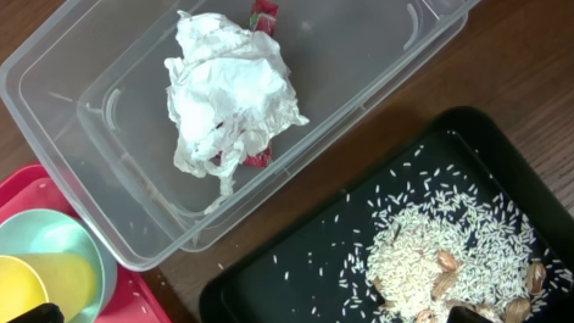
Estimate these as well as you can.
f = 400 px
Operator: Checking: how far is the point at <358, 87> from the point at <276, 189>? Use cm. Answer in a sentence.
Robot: Measured point to point, the point at <358, 87> and the point at <276, 189> are 11.4 centimetres apart.
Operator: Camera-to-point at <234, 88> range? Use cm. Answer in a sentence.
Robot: In this image, the depth of the point at <234, 88> is roughly 31.2 centimetres.
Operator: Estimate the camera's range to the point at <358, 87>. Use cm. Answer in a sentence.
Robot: The camera sees the point at <358, 87> at a depth of 35.3 centimetres.
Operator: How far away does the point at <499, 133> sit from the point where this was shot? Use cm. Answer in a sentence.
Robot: The depth of the point at <499, 133> is 31.2 centimetres.
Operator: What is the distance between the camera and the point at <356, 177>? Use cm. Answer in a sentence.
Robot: The depth at the point at <356, 177> is 34.8 centimetres.
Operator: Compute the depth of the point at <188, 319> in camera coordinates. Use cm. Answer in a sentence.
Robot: The z-distance from the camera to the point at <188, 319> is 34.8 centimetres.
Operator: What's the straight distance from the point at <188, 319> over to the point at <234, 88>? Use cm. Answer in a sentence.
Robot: The distance from the point at <188, 319> to the point at <234, 88> is 21.1 centimetres.
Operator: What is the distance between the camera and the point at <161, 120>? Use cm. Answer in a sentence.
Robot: The estimated depth of the point at <161, 120> from the camera is 36.1 centimetres.
